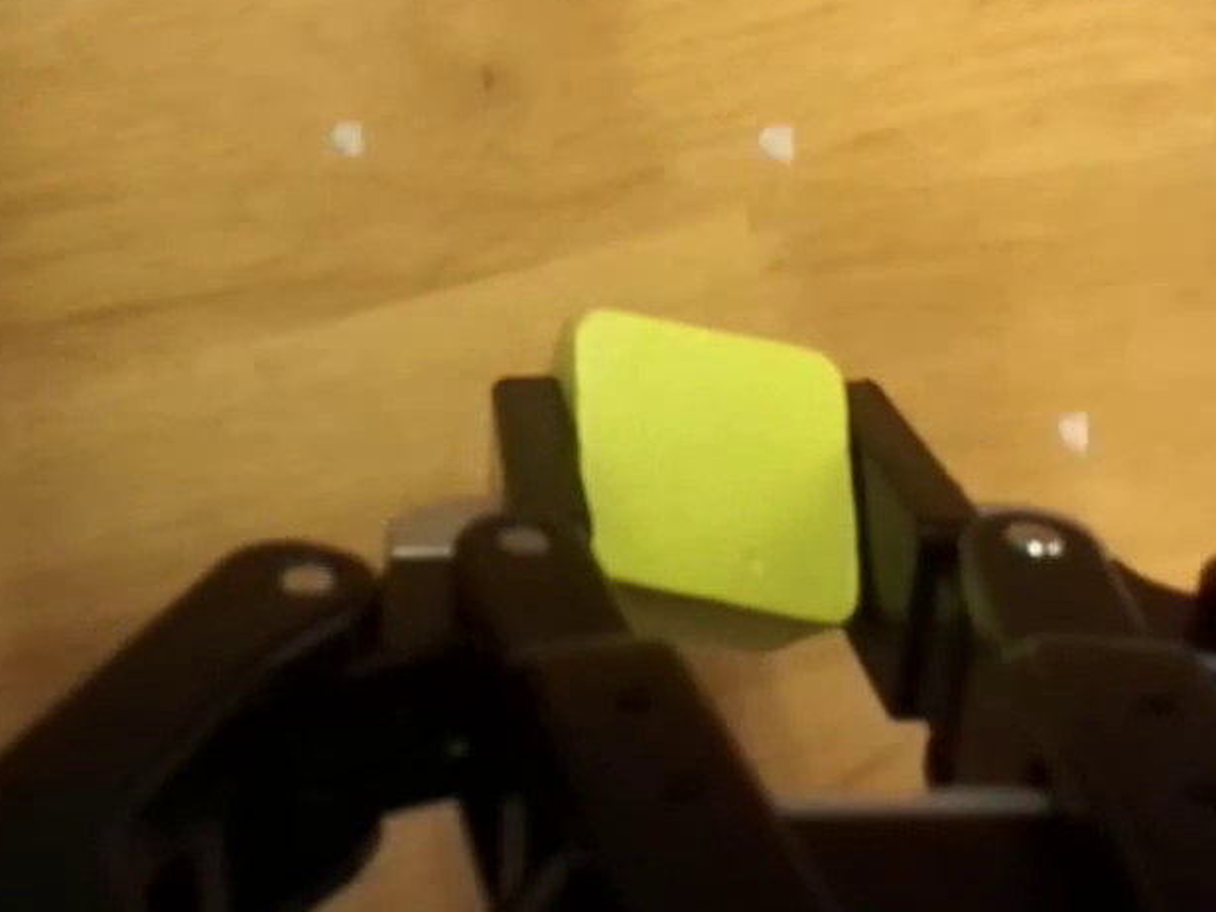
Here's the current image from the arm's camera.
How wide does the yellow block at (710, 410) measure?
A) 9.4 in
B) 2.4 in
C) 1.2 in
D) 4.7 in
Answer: C
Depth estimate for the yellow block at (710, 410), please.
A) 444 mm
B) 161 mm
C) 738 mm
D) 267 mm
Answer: B
